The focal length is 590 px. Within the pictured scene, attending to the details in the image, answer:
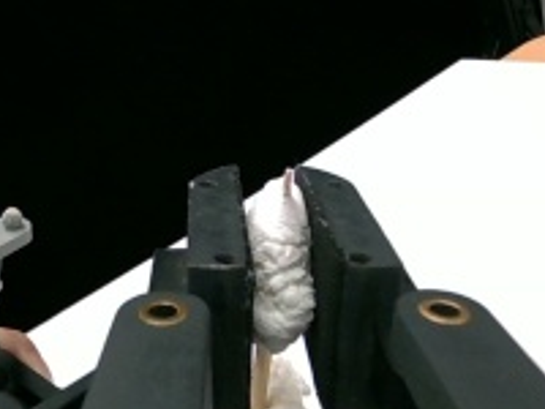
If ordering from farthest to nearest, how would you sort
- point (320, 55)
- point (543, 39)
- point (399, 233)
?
point (320, 55)
point (543, 39)
point (399, 233)

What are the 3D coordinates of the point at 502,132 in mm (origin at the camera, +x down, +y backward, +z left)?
(-52, -438, -163)

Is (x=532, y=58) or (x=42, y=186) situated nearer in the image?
(x=532, y=58)

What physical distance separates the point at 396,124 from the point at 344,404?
1.518ft

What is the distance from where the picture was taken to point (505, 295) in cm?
29.8

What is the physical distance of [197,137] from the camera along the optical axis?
3.725 ft

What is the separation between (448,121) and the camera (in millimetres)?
489

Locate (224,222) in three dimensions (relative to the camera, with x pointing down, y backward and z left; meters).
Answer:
(0.003, -0.094, 0.008)

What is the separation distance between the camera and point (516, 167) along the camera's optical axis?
0.389 m

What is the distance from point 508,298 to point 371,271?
23.9 centimetres

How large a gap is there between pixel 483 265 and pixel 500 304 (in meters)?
0.032

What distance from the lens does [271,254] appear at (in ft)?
0.327

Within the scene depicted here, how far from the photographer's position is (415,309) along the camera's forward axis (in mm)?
75

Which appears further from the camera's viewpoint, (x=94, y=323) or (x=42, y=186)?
(x=42, y=186)

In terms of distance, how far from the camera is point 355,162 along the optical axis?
0.494 metres

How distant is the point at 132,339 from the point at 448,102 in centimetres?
49.5

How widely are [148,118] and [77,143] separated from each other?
138 mm

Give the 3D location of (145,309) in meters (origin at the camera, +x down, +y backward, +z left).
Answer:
(0.013, -0.072, 0.016)

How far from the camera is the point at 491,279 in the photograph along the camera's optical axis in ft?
1.024

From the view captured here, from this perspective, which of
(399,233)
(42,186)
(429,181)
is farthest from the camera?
(42,186)

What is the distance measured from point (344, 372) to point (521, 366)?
0.026 meters

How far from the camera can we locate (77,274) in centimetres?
110.5
